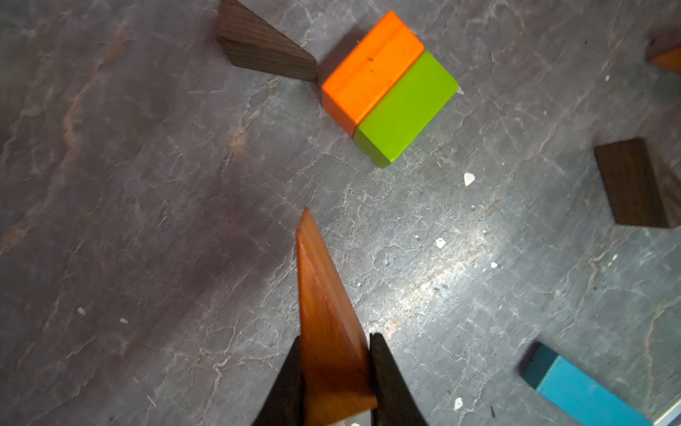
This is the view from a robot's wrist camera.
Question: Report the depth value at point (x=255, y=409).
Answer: 17.5 cm

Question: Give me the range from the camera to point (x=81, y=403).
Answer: 17.0 cm

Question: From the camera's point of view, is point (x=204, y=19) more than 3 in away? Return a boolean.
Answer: true

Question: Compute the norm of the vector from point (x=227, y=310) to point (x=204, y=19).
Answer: 19.1 cm

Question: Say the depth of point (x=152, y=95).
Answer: 16.5 cm

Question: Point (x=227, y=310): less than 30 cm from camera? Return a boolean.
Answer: true

